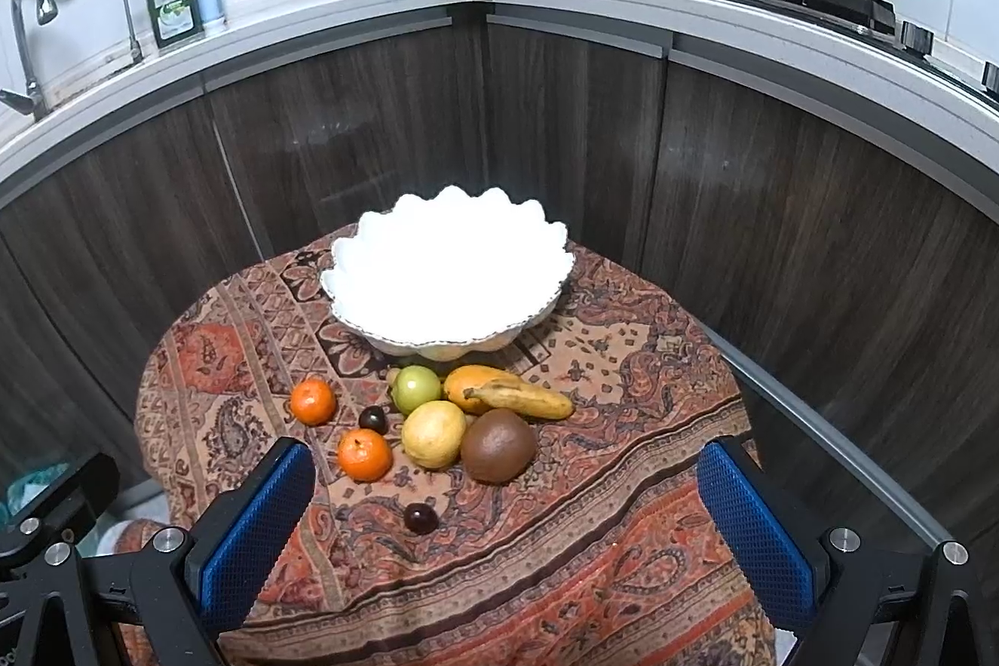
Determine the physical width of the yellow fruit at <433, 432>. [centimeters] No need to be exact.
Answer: About 5 centimeters.
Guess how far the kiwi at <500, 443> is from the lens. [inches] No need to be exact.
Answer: About 14 inches.
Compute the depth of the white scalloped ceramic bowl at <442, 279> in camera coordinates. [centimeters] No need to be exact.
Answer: About 58 centimeters.
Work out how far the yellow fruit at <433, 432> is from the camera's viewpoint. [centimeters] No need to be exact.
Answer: About 37 centimeters.
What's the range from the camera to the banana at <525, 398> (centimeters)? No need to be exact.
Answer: About 40 centimeters.
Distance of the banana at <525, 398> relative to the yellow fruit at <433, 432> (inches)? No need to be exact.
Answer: About 3 inches.
